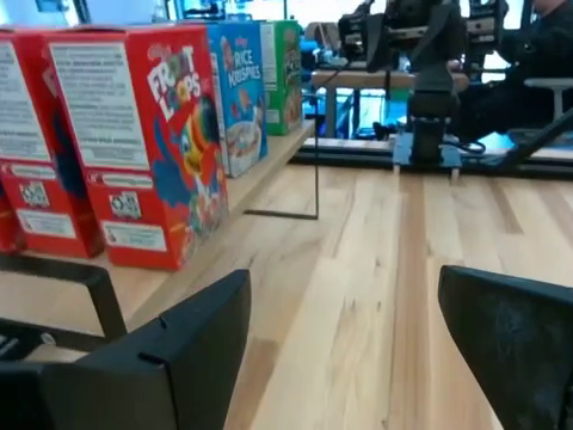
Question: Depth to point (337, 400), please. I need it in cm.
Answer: 30 cm

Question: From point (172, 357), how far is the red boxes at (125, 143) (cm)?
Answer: 14 cm

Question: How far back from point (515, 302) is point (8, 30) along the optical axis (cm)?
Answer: 11 cm

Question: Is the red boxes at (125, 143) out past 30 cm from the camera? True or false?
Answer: False

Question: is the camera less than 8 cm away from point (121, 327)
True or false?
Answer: False

